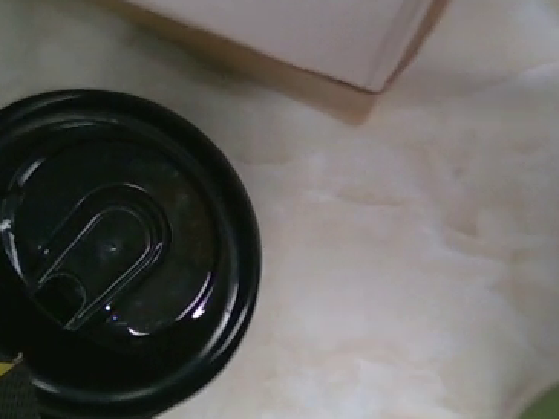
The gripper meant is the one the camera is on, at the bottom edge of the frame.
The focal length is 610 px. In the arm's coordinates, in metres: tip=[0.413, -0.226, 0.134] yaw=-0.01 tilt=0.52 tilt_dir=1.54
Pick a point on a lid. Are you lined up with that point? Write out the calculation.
Lid: at (94, 254)
Spot straight below the gripper: (294, 300)
Offset right in the image: about -0.059 m
Offset up in the image: about 0.017 m
Image right, in the arm's axes = (cos(yaw), sin(yaw)) = (cos(-0.01), sin(-0.01)) = (1.000, -0.010)
Image up, in the arm's axes = (-sin(yaw), cos(yaw)) = (0.010, 1.000)
Move = offset right * image right + offset up * image up = -0.059 * (1.000, -0.010) + 0.017 * (0.010, 1.000) = (-0.059, 0.018) m
Goal = tip + move = (0.413, -0.226) + (-0.059, 0.018) = (0.354, -0.208) m
Distance to move = sqrt((-0.059)^2 + 0.018^2) = 0.062 m
Lined up (within 0.02 m)? 0.062 >= 0.02, so no
